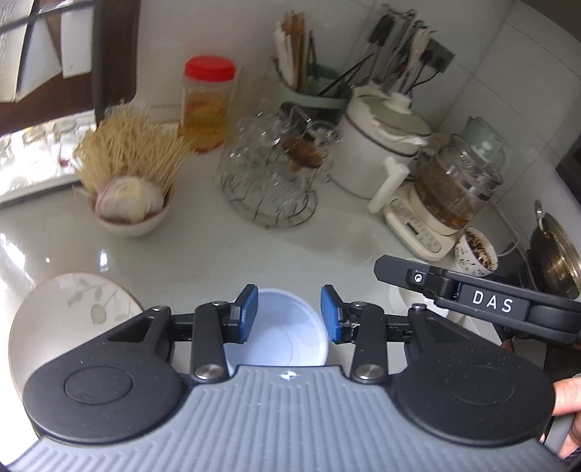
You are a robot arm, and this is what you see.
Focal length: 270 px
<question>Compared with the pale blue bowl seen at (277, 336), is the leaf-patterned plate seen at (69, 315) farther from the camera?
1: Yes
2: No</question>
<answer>2</answer>
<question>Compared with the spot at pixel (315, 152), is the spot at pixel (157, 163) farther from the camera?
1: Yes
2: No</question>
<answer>2</answer>
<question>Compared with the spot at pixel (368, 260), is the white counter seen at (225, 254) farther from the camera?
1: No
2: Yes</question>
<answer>1</answer>
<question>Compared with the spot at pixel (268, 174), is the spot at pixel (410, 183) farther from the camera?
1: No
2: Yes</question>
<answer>2</answer>
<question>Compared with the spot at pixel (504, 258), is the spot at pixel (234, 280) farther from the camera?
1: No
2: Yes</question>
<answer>1</answer>
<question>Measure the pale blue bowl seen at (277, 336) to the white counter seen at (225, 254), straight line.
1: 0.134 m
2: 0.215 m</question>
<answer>1</answer>
